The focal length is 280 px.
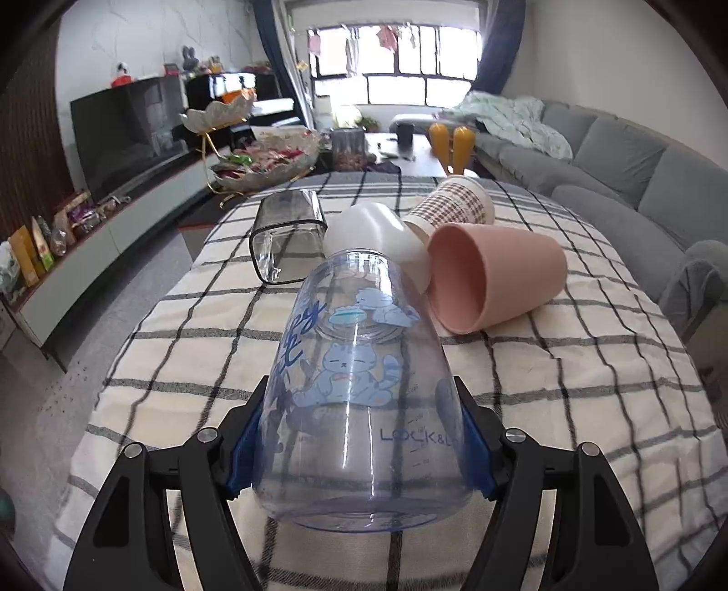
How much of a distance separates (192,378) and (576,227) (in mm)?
513

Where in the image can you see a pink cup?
[496,277]

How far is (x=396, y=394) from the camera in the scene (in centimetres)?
7.3

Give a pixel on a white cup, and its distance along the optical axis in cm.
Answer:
(378, 237), 17.7 cm

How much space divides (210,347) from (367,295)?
14.9cm

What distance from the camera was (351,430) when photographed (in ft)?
0.213

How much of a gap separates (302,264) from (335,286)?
0.160 meters

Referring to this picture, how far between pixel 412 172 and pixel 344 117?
414.7cm

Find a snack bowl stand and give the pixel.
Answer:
(264,159)

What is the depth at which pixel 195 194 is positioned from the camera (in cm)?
159.9

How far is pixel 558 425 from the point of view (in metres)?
0.131

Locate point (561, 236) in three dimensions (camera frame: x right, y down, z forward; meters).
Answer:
(0.275, -0.099, 0.301)

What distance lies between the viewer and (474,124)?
189.3cm

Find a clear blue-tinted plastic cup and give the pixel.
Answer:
[360, 387]

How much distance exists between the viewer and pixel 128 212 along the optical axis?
104.2 cm

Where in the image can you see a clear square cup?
(287,237)

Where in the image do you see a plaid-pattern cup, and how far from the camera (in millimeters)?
[451,205], 225 millimeters

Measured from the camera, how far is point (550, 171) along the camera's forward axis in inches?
37.40

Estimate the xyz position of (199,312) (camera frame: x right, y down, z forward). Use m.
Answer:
(-0.142, 0.003, 0.216)

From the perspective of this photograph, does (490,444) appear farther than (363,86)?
No

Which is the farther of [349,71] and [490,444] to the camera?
[349,71]

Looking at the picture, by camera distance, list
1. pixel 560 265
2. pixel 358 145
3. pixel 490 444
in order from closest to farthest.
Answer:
pixel 490 444 < pixel 560 265 < pixel 358 145

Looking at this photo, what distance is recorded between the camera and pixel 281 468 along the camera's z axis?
0.063 meters
